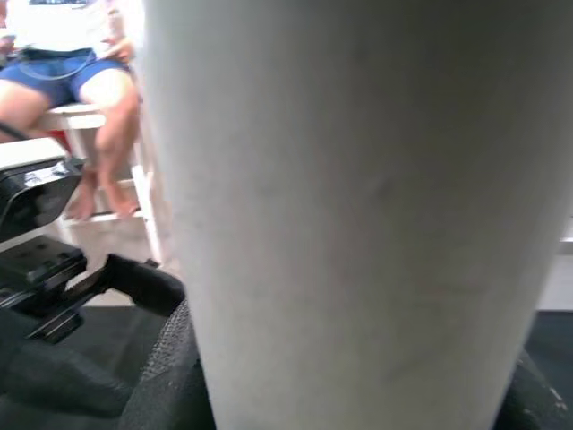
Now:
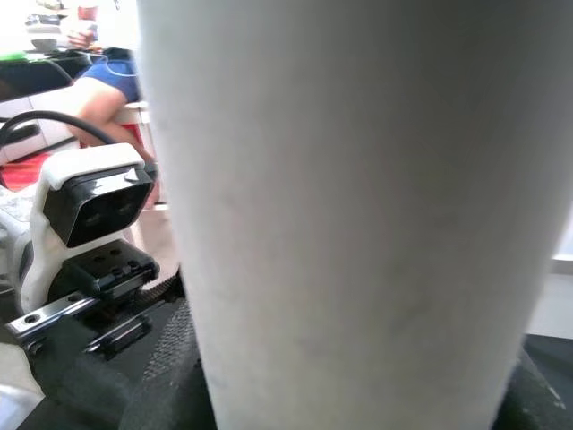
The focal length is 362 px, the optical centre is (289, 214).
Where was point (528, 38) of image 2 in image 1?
out of view
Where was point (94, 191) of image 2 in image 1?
[24, 184]
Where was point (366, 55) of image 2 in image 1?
out of view
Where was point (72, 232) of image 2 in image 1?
[1, 226]
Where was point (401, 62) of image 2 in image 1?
out of view
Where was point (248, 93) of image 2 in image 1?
out of view
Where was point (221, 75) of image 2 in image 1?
out of view
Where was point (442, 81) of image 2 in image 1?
out of view
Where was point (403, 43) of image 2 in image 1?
out of view
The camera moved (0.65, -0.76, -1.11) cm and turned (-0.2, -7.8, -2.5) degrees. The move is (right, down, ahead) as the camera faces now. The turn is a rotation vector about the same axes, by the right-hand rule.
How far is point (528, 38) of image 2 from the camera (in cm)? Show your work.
Match in image 1: out of view, so can't triangulate
Depth ≈ 3.9 cm
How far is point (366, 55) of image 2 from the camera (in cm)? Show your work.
Match in image 1: out of view, so can't triangulate
Depth ≈ 4.0 cm
